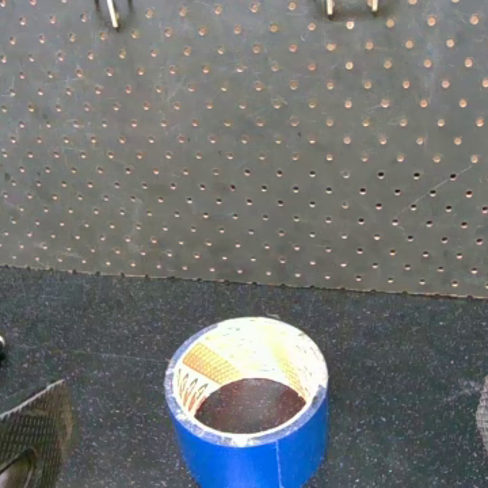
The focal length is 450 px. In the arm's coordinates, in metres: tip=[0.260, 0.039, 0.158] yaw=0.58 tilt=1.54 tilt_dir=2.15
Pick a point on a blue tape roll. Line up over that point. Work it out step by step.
Blue tape roll: at (265, 460)
Where the gripper would land: below the image
Gap right in the image ≈ -0.012 m
Gap up in the image ≈ 0.062 m
Image right, in the arm's axes = (cos(yaw), sin(yaw)) = (cos(0.58), sin(0.58)) = (0.836, 0.548)
Image up, in the arm's axes = (-sin(yaw), cos(yaw)) = (-0.548, 0.836)
Move = gap right × image right + gap up × image up = -0.012 × (0.836, 0.548) + 0.062 × (-0.548, 0.836) = (-0.044, 0.045) m
Goal = tip + move = (0.260, 0.039) + (-0.044, 0.045) = (0.216, 0.084) m
Distance to move = √((-0.044)² + 0.045²) = 0.063 m
Already lined up (within 0.02 m)? 0.063 ≥ 0.02, so no
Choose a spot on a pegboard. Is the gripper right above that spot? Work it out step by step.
Pegboard: at (438, 147)
Where the gripper would land: below the image
Gap right in the image ≈ 0.110 m
Gap up in the image ≈ 0.237 m
Image right, in the arm's axes = (cos(yaw), sin(yaw)) = (cos(0.58), sin(0.58)) = (0.836, 0.548)
Image up, in the arm's axes = (-sin(yaw), cos(yaw)) = (-0.548, 0.836)
Move = gap right × image right + gap up × image up = 0.110 × (0.836, 0.548) + 0.237 × (-0.548, 0.836) = (-0.038, 0.258) m
Goal = tip + move = (0.260, 0.039) + (-0.038, 0.258) = (0.222, 0.297) m
Distance to move = √((-0.038)² + 0.258²) = 0.261 m
Lined up (within 0.02 m)? 0.261 ≥ 0.02, so no
